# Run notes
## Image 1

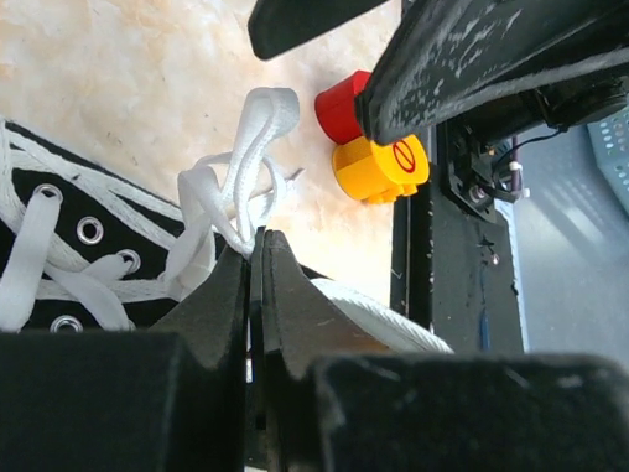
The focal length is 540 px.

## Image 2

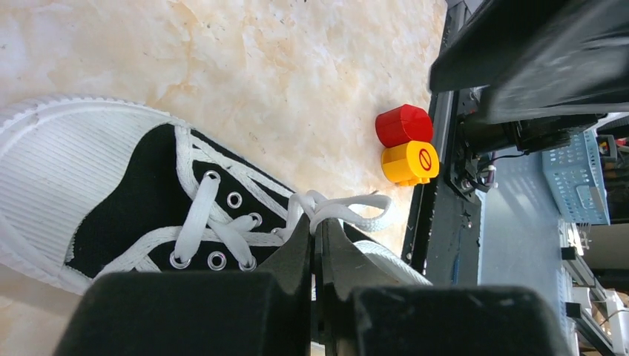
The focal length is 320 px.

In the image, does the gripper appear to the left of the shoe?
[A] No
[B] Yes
A
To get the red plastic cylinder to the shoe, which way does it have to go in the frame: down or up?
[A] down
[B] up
A
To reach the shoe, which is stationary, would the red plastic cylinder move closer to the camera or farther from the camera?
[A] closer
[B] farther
A
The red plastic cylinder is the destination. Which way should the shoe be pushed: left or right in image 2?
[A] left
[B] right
B
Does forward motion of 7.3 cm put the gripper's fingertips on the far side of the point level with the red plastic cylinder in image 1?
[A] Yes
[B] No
B
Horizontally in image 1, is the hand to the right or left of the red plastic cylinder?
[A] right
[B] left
B
